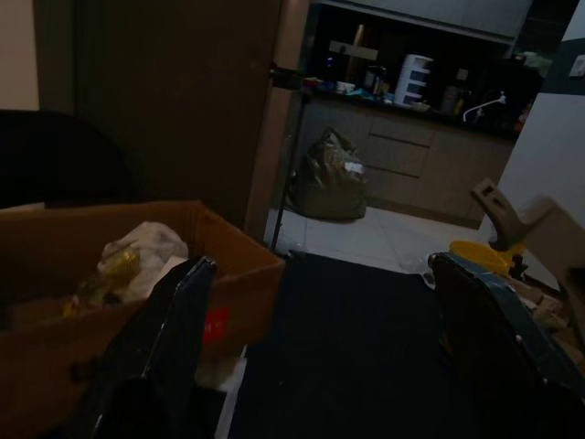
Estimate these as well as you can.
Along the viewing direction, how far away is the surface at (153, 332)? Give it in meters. About 0.072m from the camera.
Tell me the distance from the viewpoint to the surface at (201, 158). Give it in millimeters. I'd say 929mm.
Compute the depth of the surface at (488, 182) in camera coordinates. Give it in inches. Maybe 9.5in.
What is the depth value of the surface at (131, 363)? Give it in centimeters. I'd estimate 6.7cm.
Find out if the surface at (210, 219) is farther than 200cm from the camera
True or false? False.
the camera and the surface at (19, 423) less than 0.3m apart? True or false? False.
